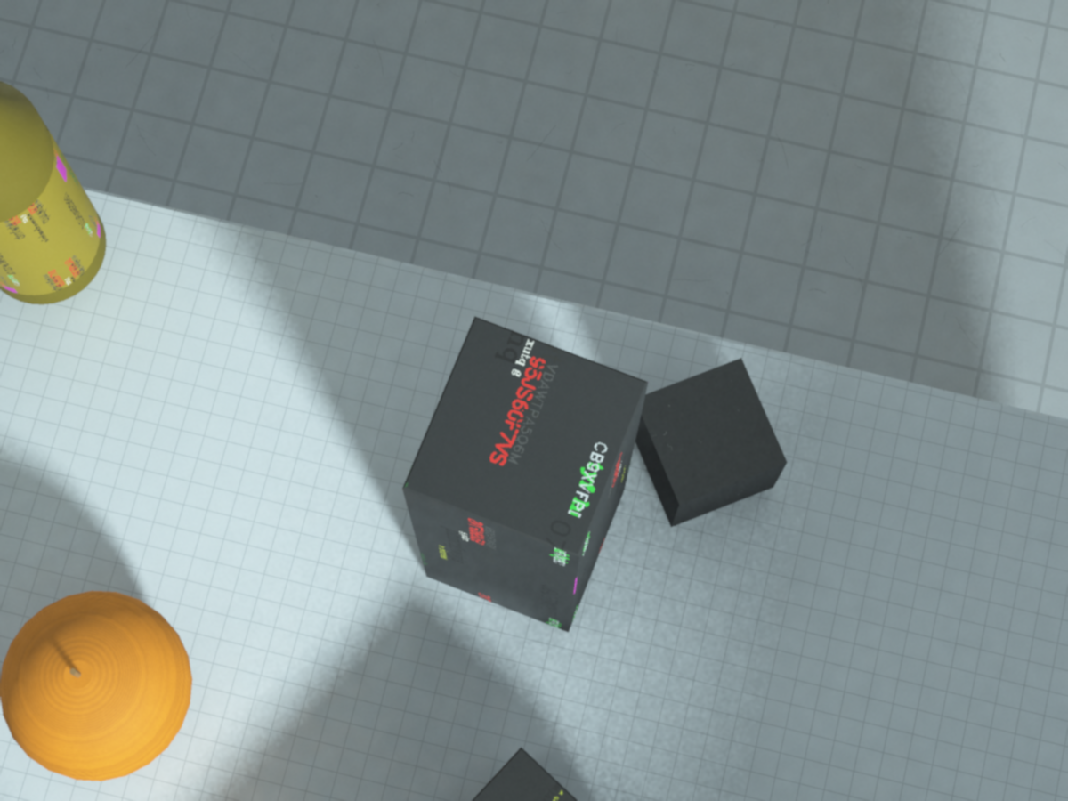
The box located at 522,472 appears at a camera distance of 0.744 meters.
Straight-line distance, the cube located at 707,442 to the box located at 522,472: 0.168 meters.
The picture puts the cube located at 707,442 at a depth of 0.891 meters.
From the viewpoint of this photo, point 556,377 is 0.753 meters away.
The real-world distance between point 1035,213 and point 31,308 is approximately 0.984 meters.
Comparing point 82,536 and point 1035,213, the smaller distance from the camera belongs to point 82,536.
The distance from point 8,183 to point 82,536 is 0.182 meters.
The z-distance from the camera to point 448,366 is 0.953 meters.
